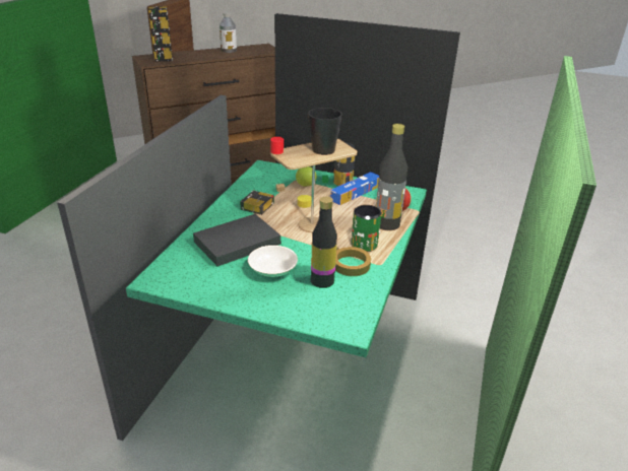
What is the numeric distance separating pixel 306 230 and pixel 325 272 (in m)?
0.264

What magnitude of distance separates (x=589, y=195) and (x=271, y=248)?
0.808 metres

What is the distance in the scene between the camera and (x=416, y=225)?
7.004 feet

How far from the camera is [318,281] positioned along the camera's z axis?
4.457 ft

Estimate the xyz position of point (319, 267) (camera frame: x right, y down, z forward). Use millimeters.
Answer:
(14, 76, 1335)

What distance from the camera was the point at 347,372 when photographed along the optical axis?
1963 millimetres

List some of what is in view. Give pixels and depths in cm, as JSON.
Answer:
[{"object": "box", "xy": [236, 239], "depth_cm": 148.6}, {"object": "bottle", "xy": [392, 182], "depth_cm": 151.9}]

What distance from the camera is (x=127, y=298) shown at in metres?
1.572

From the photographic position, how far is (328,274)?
4.423 feet

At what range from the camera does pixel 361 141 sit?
2034 mm

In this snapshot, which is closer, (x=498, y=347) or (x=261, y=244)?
(x=261, y=244)

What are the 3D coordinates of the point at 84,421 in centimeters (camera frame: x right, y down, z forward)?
(-72.0, 58.6, 175.3)

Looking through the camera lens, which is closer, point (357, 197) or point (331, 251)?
point (331, 251)

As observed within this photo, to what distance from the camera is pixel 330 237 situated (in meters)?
1.295

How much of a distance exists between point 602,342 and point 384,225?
3.721ft

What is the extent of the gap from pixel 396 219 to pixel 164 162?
0.688 m

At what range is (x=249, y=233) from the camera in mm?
1509

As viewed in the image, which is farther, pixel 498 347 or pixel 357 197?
pixel 357 197
